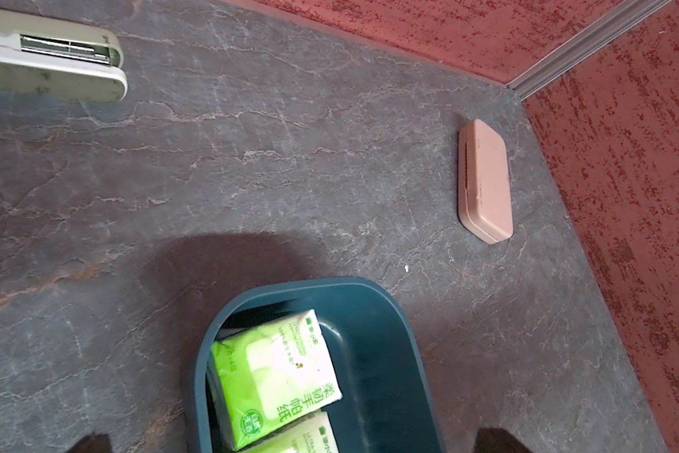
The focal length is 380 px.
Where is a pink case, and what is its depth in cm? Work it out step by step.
Location: (485, 214)
Endpoints: (477, 119), (487, 243)
Span in pixels = √((487 − 477)² + (243 − 119)²) = 124 px
True span ≈ 16.5 cm
Depth = focal length × true span ÷ span in pixels = 380 × 16.5 ÷ 124 = 50.6 cm
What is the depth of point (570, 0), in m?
0.586
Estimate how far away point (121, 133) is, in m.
0.282
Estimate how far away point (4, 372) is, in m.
0.203
